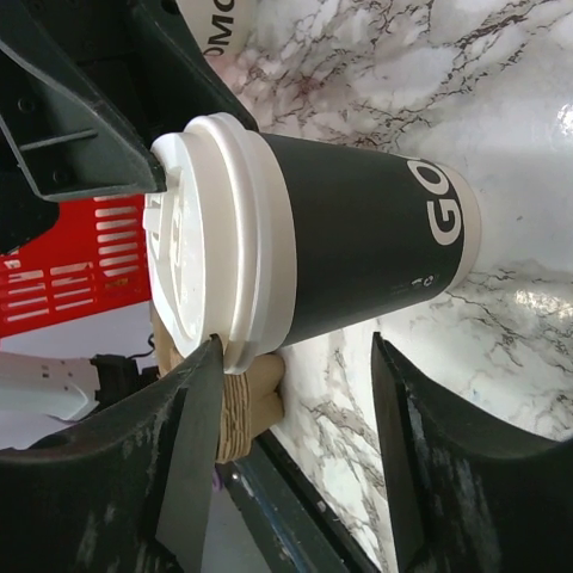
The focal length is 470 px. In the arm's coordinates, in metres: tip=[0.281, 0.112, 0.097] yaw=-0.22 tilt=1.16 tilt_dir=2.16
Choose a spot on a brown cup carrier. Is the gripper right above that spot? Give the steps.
Brown cup carrier: at (252, 405)
Where the gripper would land: (301, 350)
Offset right in the picture: about -0.203 m
Offset up in the picture: about -0.112 m
Picture right, in the arm's axes = (cos(yaw), sin(yaw)) = (cos(-0.22), sin(-0.22)) = (0.976, -0.218)
Picture up, in the arm's axes = (-sin(yaw), cos(yaw)) = (0.218, 0.976)
Move = offset right * picture right + offset up * picture up = -0.203 * (0.976, -0.218) + (-0.112) * (0.218, 0.976) = (-0.223, -0.065) m
Target = tip + move = (0.281, 0.112) + (-0.223, -0.065) = (0.058, 0.047) m
Length of the move = sqrt((-0.223)^2 + (-0.065)^2) = 0.232 m
Lined up (within 0.02 m)? 0.232 >= 0.02, so no
